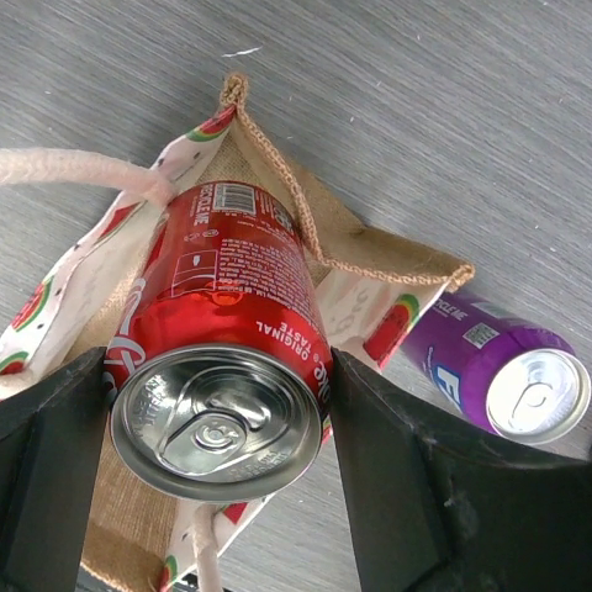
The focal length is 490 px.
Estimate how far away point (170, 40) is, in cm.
30.4
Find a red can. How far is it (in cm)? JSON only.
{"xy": [220, 360], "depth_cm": 11.0}
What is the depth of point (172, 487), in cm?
5.7
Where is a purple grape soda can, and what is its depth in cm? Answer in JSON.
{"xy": [516, 379], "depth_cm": 24.5}
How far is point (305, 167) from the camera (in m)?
0.324
